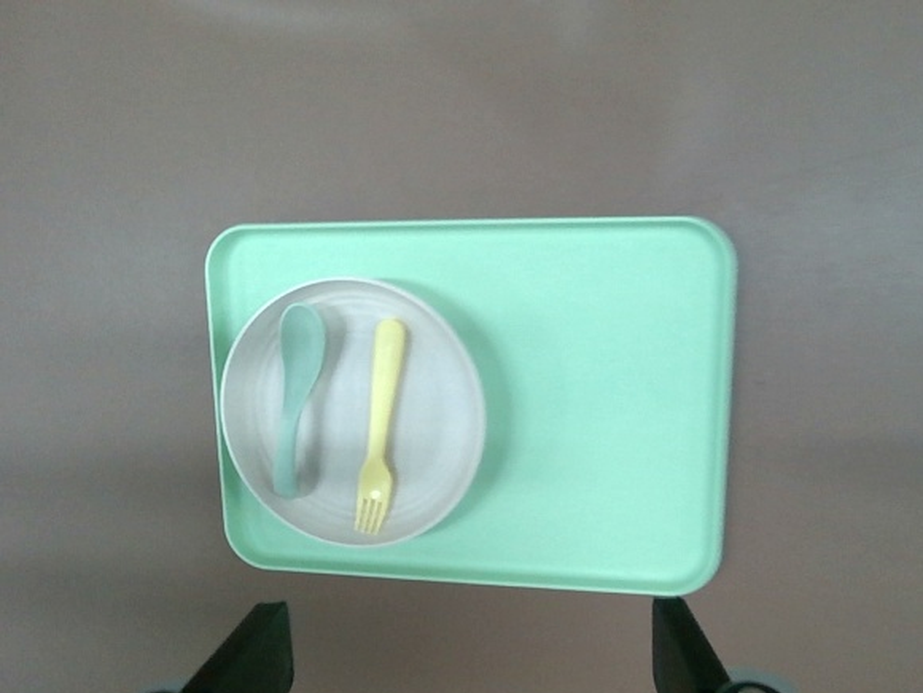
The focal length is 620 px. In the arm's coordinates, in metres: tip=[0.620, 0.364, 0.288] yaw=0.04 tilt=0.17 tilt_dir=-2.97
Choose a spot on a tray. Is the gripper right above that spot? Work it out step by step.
Tray: pixel (603, 399)
Where the gripper would land: (560, 413)
Offset right in the image ≈ 0.030 m
Offset up in the image ≈ 0.012 m
Image right, in the arm's axes = (cos(yaw), sin(yaw)) = (cos(0.04), sin(0.04)) = (0.999, 0.040)
Image up, in the arm's axes = (-sin(yaw), cos(yaw)) = (-0.040, 0.999)
Move = offset right × image right + offset up × image up = 0.030 × (0.999, 0.040) + 0.012 × (-0.040, 0.999) = (0.029, 0.013) m
New position = tip + move = (0.620, 0.364) + (0.029, 0.013) = (0.649, 0.377) m
Length of the move = √(0.029² + 0.013²) = 0.032 m
Lined up (within 0.02 m)? 0.032 ≥ 0.02, so no
